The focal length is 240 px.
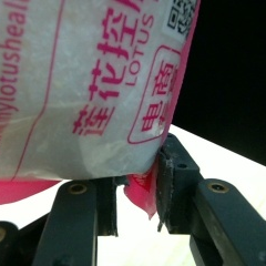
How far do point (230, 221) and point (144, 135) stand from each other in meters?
0.033

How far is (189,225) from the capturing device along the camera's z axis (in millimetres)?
81

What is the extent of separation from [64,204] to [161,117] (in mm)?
39

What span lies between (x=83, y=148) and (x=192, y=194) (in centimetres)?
3.8

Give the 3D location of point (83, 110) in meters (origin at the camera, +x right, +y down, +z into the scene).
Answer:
(-0.012, -0.006, 0.059)

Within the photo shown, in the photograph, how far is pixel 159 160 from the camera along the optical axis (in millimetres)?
88

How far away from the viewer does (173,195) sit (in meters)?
0.077

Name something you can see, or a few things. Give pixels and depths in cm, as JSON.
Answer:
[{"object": "bag", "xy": [17, 83], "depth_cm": 4.8}]

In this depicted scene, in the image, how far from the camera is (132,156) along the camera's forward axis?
77 millimetres

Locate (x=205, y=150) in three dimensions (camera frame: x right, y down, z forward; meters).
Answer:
(0.088, 0.021, 0.304)

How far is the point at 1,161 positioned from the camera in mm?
58

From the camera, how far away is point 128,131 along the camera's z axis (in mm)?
70

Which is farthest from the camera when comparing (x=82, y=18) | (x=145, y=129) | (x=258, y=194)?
(x=258, y=194)

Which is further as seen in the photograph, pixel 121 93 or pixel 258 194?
pixel 258 194

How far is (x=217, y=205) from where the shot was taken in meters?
0.065

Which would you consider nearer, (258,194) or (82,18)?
(82,18)

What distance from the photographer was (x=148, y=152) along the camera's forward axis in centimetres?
8.1

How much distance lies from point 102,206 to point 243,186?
8.41 inches
